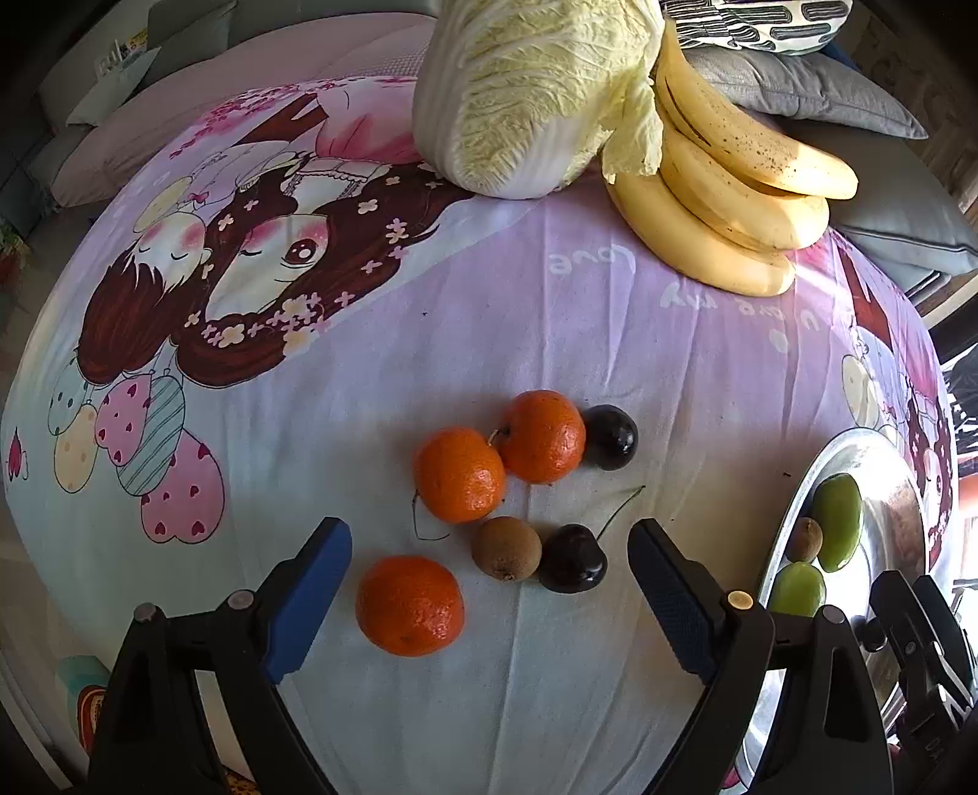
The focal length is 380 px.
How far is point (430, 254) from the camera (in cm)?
18.6
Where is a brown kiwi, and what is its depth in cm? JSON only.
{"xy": [507, 547], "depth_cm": 13.1}
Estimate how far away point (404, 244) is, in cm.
18.9
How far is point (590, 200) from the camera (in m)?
0.204
